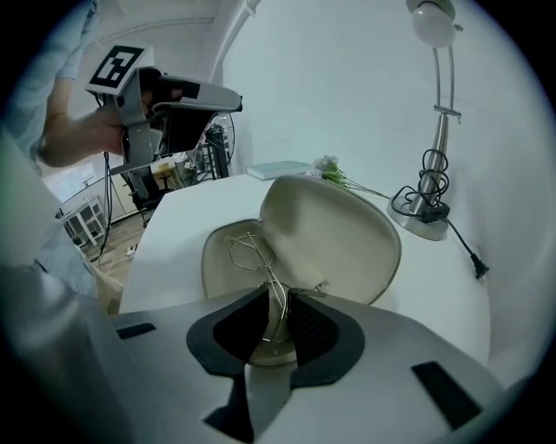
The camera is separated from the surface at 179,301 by 11.2 cm.
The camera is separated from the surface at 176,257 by 16.8 cm.
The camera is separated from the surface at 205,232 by 21.5 cm.
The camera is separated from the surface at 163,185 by 154.1 cm.
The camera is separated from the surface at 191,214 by 27.2 cm.
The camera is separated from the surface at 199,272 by 14.7 cm.
